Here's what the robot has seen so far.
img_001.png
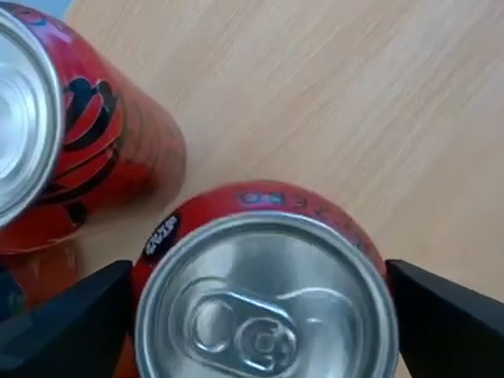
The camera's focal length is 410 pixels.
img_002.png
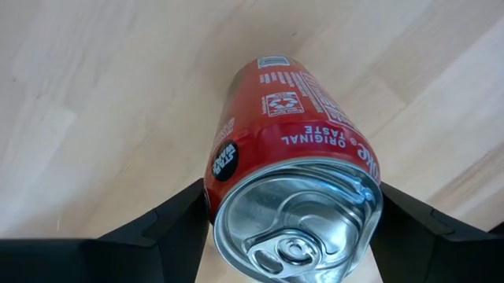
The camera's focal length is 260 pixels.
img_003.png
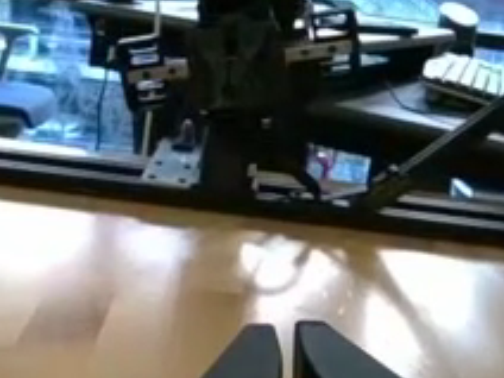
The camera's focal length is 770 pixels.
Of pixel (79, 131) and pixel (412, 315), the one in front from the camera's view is pixel (412, 315).
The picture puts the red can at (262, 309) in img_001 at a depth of 8 centimeters.
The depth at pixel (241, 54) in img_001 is 20 centimeters.
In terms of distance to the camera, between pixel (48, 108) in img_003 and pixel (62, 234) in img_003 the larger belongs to pixel (48, 108) in img_003.
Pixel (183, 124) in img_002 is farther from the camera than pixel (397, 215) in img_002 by 12 centimeters.
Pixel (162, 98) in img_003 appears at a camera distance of 60 centimeters.
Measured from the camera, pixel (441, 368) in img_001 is 8 centimeters away.
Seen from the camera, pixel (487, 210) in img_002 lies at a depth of 25 centimeters.
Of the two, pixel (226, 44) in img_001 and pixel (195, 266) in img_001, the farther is pixel (226, 44) in img_001.
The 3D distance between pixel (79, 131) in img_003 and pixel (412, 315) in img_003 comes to 273 centimeters.
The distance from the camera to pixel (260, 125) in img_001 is 20 centimeters.
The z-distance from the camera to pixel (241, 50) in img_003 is 58 centimeters.
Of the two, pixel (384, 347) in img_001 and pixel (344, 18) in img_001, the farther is pixel (344, 18) in img_001.
